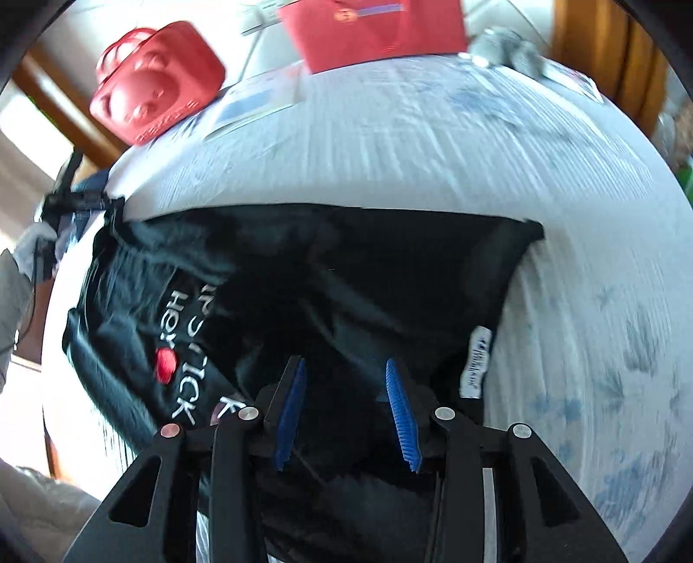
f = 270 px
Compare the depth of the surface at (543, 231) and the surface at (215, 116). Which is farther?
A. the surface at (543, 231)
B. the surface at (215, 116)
B.
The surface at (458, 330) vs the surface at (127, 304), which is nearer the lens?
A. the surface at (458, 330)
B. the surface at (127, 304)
A.
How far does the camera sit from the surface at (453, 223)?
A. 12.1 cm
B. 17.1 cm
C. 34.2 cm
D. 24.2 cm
B.
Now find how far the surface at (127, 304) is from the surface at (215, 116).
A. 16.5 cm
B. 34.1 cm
B.
